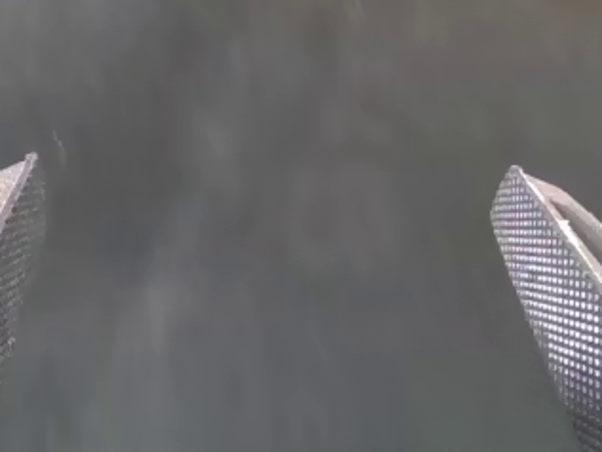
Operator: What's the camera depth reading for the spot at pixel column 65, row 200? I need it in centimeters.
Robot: 31.7
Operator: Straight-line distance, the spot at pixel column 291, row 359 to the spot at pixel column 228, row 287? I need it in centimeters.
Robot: 4.8
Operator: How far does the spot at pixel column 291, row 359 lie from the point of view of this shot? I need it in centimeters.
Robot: 31.1
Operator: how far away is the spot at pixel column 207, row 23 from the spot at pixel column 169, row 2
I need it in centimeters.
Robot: 2.5
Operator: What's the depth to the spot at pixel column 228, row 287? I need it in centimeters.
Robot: 31.5
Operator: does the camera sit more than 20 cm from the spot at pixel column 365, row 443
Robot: yes
